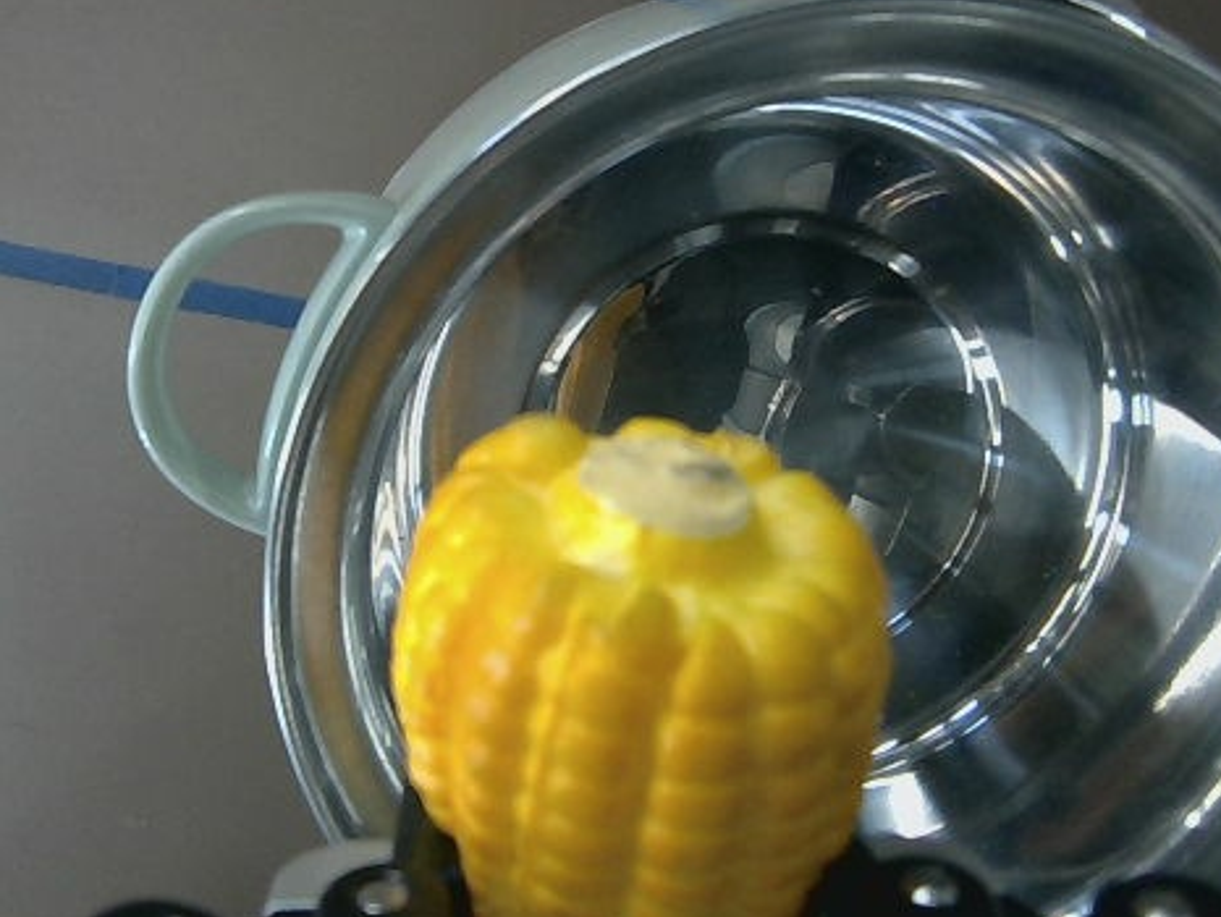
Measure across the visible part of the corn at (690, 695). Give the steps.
Real size: about 4.5 cm
Endpoints: (396, 695), (884, 695)
Apparent size = 884 - 396 = 488 px
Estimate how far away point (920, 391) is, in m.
0.338
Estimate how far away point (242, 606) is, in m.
0.387
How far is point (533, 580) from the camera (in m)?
0.106
